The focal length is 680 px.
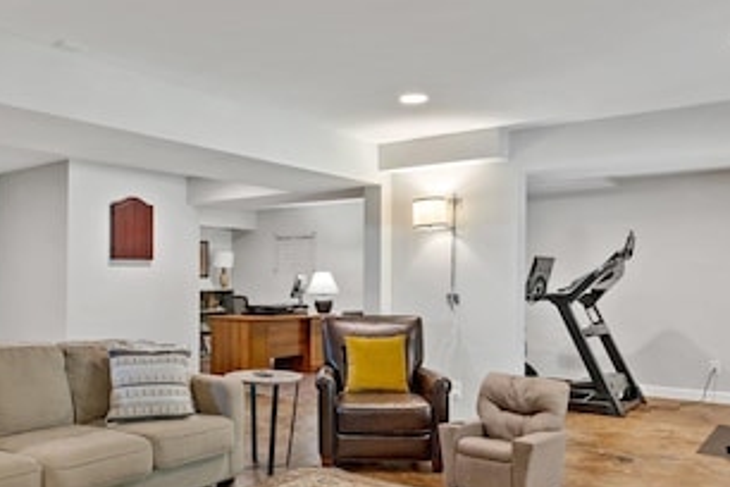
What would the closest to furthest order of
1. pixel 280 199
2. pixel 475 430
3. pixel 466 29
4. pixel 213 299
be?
pixel 466 29 → pixel 475 430 → pixel 280 199 → pixel 213 299

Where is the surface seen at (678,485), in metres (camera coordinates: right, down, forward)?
(1.84, 1.46, 4.38)

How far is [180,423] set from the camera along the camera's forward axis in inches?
137

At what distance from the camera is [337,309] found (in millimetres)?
9909

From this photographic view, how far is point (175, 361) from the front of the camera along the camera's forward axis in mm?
3680

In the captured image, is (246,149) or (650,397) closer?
(246,149)

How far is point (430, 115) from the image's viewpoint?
509 cm

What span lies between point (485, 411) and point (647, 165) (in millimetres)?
2557

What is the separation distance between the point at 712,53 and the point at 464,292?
2516mm

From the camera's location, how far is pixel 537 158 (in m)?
5.57

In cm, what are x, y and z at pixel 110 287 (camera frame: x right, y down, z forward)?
(-236, 41, 603)

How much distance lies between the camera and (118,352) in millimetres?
3594

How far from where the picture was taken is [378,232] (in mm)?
6131

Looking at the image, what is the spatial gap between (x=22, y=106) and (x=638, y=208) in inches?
252

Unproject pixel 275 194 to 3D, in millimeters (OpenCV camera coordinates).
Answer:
(-919, -475, 6764)

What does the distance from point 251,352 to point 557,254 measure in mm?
3704

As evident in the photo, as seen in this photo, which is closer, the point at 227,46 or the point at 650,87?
the point at 227,46

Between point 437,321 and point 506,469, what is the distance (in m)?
2.22

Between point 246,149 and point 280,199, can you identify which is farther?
point 280,199

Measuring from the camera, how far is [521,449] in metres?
3.68

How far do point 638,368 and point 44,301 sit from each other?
6.12m

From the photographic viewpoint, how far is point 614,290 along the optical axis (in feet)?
26.0

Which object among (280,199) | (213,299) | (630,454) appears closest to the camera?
(630,454)
